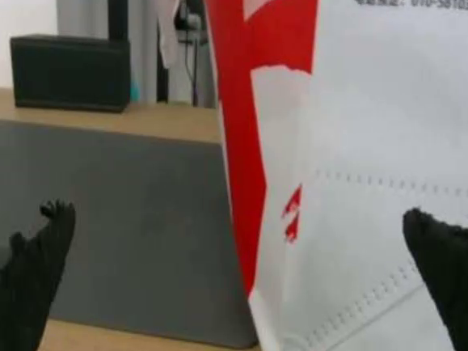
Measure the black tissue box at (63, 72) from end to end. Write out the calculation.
True size ≈ 21.4 cm
Endpoints: (12, 69), (130, 76)
Size in pixels = √((130 - 12)² + (76 - 69)²) = 118 px
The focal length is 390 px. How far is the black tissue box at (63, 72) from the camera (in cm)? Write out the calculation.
Distance = focal length × true size / size in pixels = 390 × 21.4 / 118 = 70.7 cm
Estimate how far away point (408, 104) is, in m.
0.179
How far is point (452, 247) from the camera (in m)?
0.101
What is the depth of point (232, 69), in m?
0.207
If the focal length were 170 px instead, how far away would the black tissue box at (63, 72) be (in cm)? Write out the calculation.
Distance = focal length × true size / size in pixels = 170 × 21.4 / 118 = 30.8 cm
